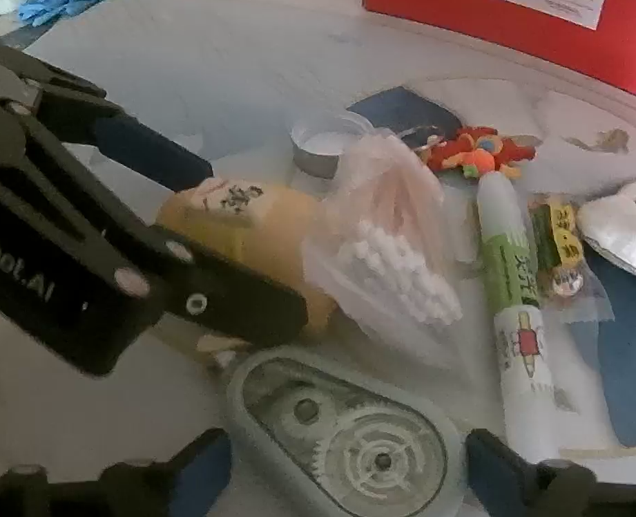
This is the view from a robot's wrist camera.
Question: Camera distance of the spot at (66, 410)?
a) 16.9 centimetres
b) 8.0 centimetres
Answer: a) 16.9 centimetres

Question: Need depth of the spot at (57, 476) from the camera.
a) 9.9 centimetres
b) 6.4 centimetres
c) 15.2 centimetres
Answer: c) 15.2 centimetres

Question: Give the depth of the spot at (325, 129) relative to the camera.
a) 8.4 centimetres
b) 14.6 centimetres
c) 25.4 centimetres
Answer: c) 25.4 centimetres

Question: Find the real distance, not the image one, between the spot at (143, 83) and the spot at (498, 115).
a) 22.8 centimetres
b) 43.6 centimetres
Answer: a) 22.8 centimetres

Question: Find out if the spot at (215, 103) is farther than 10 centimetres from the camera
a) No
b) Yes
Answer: b) Yes

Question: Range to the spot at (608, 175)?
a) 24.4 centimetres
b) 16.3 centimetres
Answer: a) 24.4 centimetres

